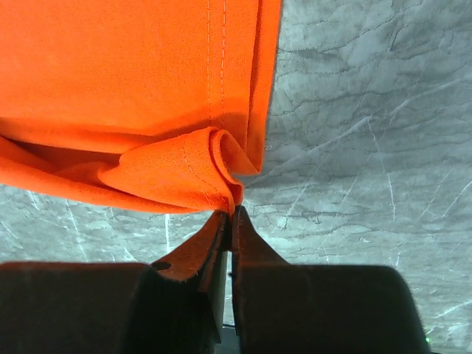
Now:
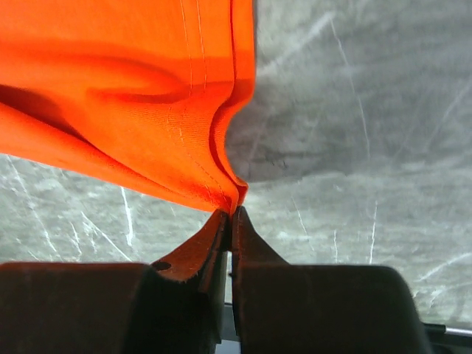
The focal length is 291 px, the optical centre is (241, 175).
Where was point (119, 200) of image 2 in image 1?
[162, 241]
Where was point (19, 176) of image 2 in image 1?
[73, 217]
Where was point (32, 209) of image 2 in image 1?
[78, 243]
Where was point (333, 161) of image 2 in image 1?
[362, 220]
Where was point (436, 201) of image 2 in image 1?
[453, 254]
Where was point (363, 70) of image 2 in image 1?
[393, 156]
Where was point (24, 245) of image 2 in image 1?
hidden
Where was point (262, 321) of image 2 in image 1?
on the gripper
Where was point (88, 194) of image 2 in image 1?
[134, 234]
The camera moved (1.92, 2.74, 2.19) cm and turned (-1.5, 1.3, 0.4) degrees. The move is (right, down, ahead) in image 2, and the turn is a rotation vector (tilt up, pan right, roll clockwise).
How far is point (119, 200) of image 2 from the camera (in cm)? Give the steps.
Match in image 1: (162, 241)
Lens distortion: small
Corrected for the turn = (162, 241) rotated by (1.5, -1.3, -0.4) degrees = (156, 234)
Parallax in x = 156 − 119 = 37 px
Pixels from centre = 156 − 241 = -85 px
Depth = (focal length × move right − pixels from centre × move ahead) ÷ parallax = (291 × 1.92 − (-85) × 2.19) ÷ 37 = (558.72 − (-186.15)) ÷ 37 = 744.87 ÷ 37 = 20.1 cm
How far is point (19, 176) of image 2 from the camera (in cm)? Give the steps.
Match in image 1: (73, 217)
Lens distortion: small
Corrected for the turn = (73, 217) rotated by (1.5, -1.3, -0.4) degrees = (65, 211)
Parallax in x = 65 − 19 = 46 px
Pixels from centre = 65 − 241 = -176 px
Depth = (focal length × move right − pixels from centre × move ahead) ÷ parallax = (291 × 1.92 − (-176) × 2.19) ÷ 46 = (558.72 − (-385.44)) ÷ 46 = 944.16 ÷ 46 = 20.5 cm
